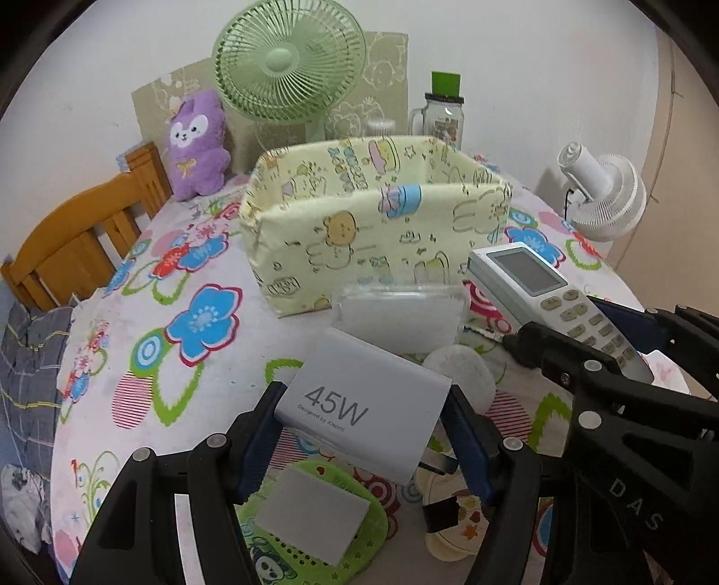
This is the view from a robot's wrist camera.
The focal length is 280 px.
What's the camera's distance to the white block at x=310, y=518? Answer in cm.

10 cm.

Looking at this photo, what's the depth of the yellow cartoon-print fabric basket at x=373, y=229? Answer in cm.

17 cm.

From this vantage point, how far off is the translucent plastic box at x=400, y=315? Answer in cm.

17 cm.

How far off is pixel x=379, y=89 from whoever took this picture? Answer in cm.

44 cm.

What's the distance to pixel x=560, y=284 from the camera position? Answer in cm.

12 cm.

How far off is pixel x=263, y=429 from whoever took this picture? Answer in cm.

8 cm.

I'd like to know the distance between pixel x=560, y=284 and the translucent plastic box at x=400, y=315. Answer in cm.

10 cm.

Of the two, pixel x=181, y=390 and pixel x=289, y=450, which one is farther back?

Pixel x=181, y=390.

